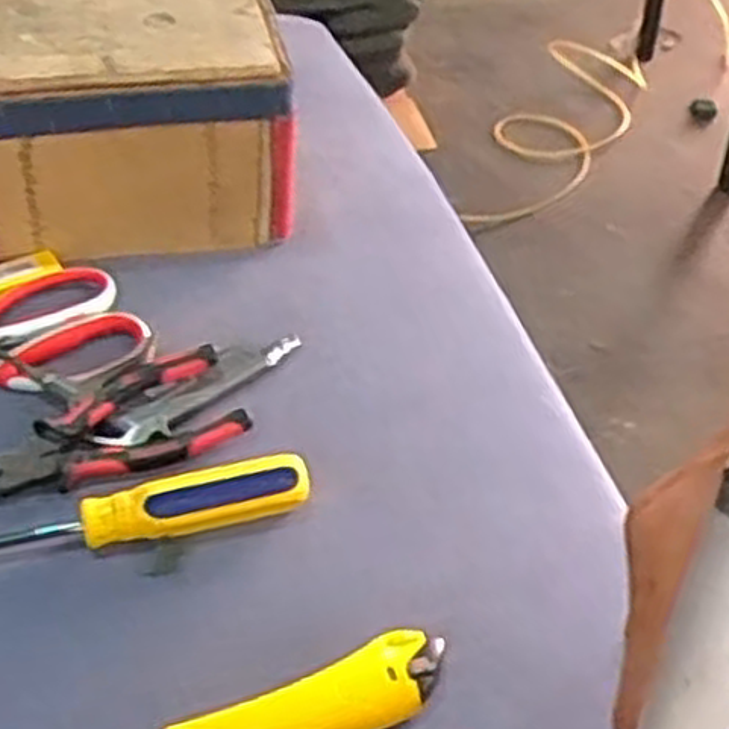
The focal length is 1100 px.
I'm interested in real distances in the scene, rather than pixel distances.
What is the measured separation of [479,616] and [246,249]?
0.330 m

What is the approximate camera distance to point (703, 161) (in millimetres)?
2359

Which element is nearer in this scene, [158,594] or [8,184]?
[158,594]

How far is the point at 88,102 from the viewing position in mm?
656

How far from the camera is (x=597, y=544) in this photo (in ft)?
1.897

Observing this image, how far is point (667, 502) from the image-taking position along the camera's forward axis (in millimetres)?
270

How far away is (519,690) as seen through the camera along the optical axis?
501 mm

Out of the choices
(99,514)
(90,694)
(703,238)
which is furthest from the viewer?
(703,238)

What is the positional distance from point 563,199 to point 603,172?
191 mm

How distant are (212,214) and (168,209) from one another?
30mm

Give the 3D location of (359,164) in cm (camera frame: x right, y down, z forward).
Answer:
(-0.4, -15.6, 85.1)

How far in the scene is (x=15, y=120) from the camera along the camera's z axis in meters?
0.650

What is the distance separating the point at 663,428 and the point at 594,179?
75.2 cm

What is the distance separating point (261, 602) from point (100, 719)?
9.0 centimetres

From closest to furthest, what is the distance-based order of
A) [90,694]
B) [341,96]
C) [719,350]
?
[90,694] < [341,96] < [719,350]

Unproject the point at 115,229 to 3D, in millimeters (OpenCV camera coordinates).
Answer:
(-165, -90, 724)

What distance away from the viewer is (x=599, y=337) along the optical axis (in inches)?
73.65

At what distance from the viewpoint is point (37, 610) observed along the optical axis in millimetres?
520

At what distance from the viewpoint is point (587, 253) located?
203.4 cm

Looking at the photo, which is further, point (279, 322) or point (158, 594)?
point (279, 322)

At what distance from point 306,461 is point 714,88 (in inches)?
89.13

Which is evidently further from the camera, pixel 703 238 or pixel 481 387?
pixel 703 238

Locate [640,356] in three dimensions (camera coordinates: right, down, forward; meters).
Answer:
(0.466, -0.013, 1.854)
